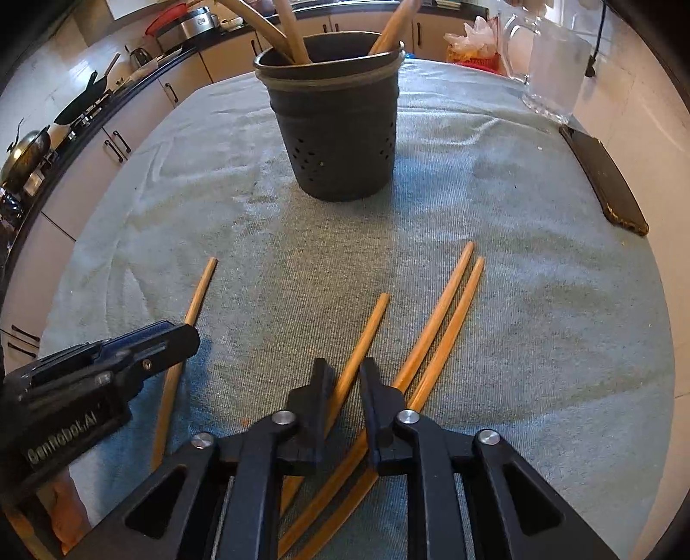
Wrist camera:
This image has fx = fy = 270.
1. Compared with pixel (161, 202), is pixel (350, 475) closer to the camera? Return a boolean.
true
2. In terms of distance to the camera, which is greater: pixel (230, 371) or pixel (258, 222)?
pixel (258, 222)
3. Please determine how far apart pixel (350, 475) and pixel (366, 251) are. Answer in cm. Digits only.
12.3
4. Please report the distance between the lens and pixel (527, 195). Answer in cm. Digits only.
15.9
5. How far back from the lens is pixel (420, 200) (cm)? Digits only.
16.6
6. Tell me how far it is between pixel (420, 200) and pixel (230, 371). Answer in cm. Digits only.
16.0
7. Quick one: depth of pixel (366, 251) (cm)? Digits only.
15.4
